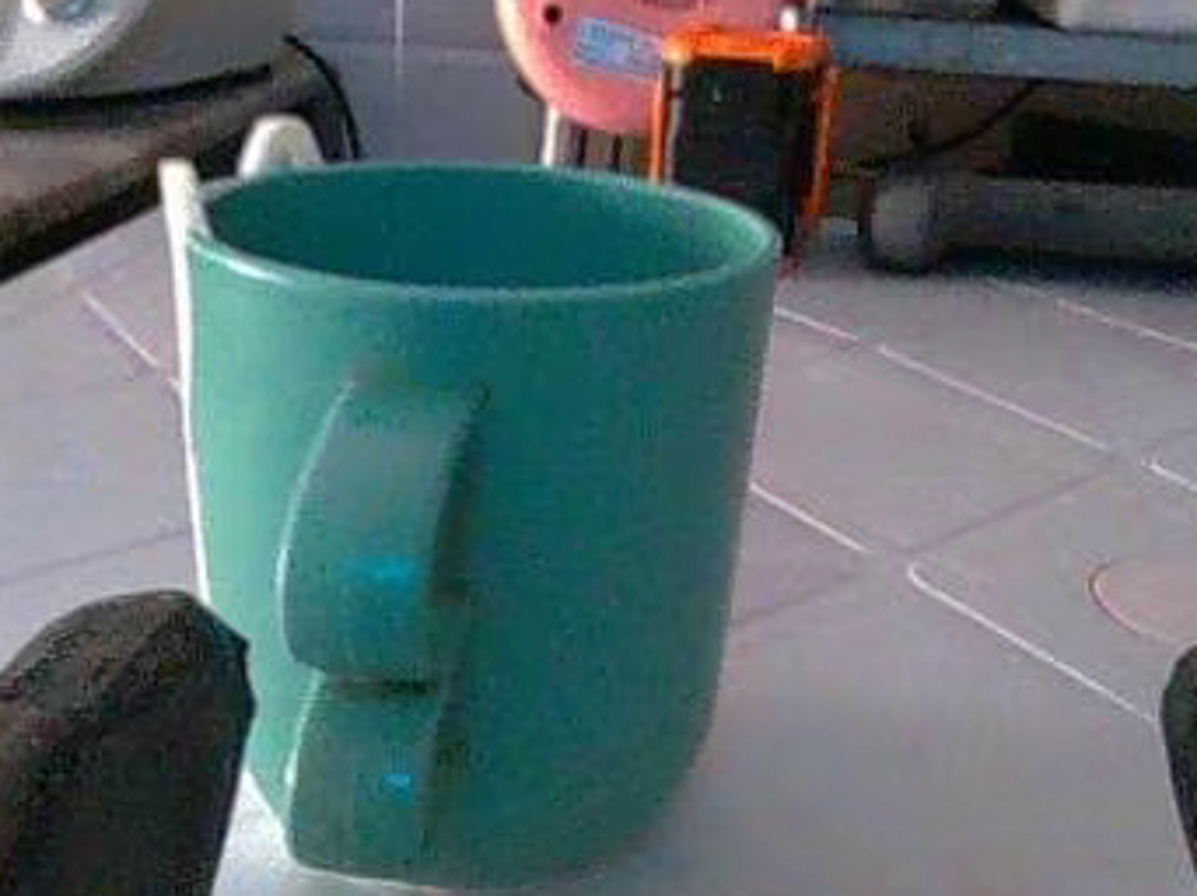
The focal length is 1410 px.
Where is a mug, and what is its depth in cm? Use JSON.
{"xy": [477, 505], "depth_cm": 16.6}
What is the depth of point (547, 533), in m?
0.17
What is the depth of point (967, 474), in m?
0.37
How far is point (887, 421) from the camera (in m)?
0.40
